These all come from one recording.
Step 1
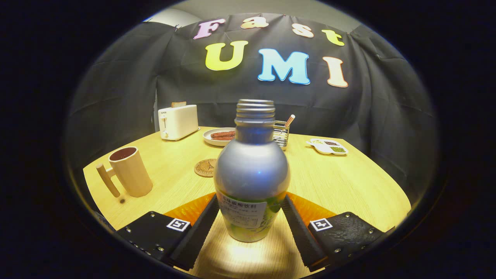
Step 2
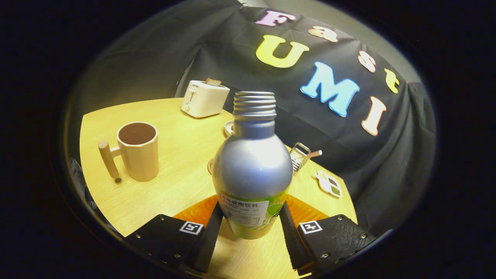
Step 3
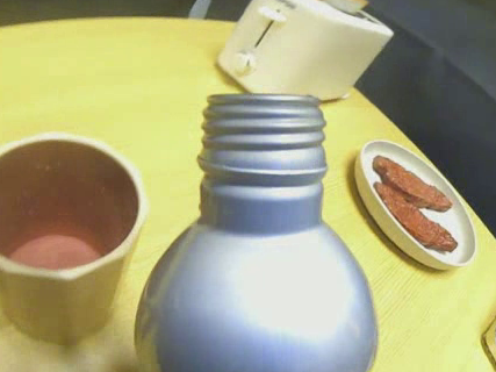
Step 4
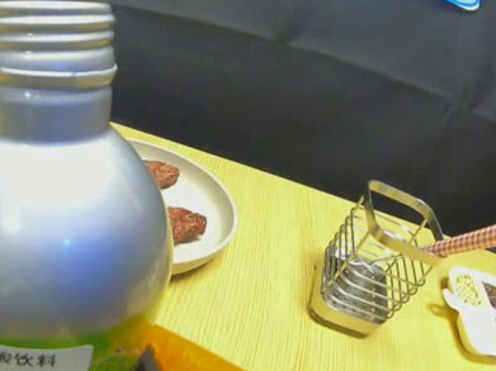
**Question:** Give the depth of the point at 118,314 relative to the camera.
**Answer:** 80 millimeters

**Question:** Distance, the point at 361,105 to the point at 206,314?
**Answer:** 448 millimeters

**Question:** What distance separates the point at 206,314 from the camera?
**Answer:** 293 millimeters

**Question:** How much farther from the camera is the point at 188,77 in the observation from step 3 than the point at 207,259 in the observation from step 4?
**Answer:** 179 millimeters

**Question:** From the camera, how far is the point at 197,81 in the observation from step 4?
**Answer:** 606 millimeters

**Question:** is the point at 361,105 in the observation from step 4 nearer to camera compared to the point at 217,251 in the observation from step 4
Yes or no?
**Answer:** No

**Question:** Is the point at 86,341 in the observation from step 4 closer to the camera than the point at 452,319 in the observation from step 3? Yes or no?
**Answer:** Yes

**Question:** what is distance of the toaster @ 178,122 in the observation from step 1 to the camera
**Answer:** 529 millimeters

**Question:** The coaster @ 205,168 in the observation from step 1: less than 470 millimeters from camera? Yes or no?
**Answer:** Yes

